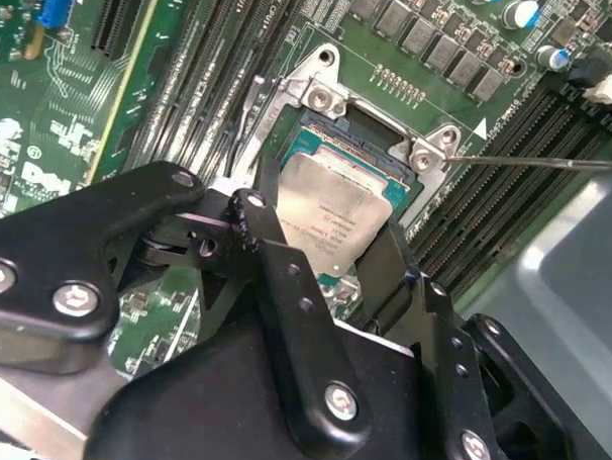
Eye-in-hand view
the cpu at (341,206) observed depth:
147 mm.
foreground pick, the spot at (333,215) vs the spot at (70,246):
The spot at (70,246).
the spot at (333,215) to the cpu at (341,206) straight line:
5 mm.
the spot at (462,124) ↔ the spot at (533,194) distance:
46 mm.
